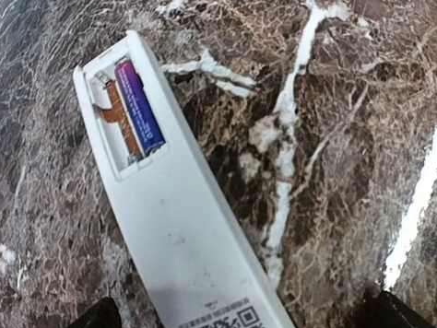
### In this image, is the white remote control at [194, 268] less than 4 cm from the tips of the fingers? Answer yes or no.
Yes

